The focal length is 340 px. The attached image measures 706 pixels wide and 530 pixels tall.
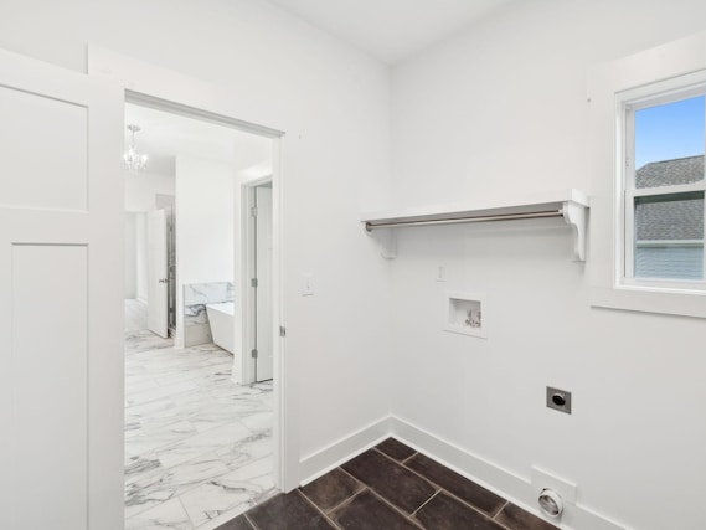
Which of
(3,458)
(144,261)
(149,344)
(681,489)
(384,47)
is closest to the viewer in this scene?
(3,458)

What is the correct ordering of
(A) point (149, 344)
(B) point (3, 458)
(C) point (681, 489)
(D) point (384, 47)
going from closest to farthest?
(B) point (3, 458), (C) point (681, 489), (D) point (384, 47), (A) point (149, 344)

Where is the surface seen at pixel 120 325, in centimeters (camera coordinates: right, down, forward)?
(-88, 23, 132)

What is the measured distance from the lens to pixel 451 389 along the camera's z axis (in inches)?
85.7

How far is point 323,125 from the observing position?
82.5 inches

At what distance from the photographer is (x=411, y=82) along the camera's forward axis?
237 cm

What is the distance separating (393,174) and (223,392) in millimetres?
2623

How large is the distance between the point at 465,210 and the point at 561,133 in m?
0.59

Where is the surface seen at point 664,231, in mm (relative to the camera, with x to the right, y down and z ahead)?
(1349, -145, 1470)

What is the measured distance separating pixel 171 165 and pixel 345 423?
5.06 m

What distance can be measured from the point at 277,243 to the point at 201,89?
817 mm

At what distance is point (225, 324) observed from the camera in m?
4.67

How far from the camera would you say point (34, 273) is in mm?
1158

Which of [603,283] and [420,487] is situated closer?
[603,283]

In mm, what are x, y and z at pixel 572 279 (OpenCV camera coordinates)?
(1064, 72, 1649)

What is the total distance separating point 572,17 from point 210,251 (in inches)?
191

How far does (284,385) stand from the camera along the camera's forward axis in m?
1.96

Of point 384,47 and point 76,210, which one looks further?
point 384,47

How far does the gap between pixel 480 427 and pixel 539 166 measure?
150 centimetres

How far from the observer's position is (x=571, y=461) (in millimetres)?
1660

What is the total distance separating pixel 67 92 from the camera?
1209 mm

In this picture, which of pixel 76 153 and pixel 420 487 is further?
pixel 420 487

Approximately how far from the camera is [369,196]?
2.39 meters
